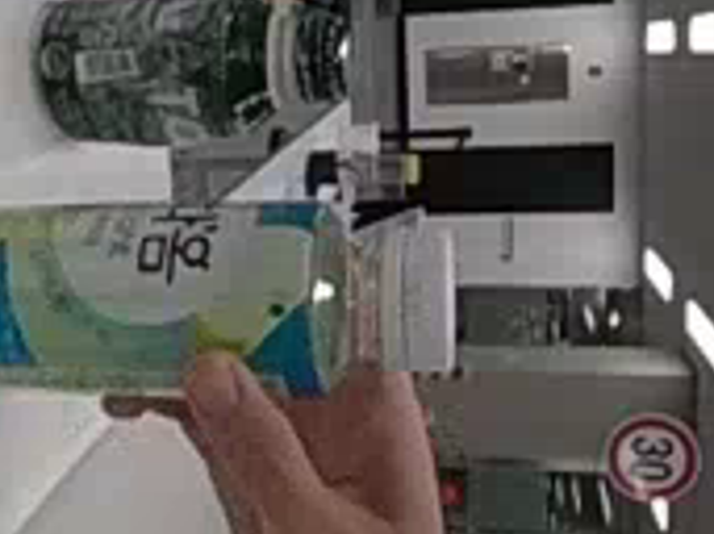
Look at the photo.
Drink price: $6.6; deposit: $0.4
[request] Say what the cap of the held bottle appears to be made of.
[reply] White plastic
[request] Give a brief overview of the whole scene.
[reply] The photo is turned on its side and shows a hand holding a bottle with a green, blue and white label and a white cap. Another container with a dark patterned surface stands nearby on a white surface. Behind them is an indoor room with bright ceiling lights and a round sign with a red border.
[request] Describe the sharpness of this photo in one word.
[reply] Blurry
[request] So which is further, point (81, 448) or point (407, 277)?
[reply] point (81, 448)
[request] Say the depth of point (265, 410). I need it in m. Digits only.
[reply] 0.25
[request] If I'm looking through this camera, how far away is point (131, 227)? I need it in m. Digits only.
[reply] 0.26
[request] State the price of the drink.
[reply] The drink costs $6.6.
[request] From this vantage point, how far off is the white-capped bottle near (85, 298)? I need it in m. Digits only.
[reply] 0.25
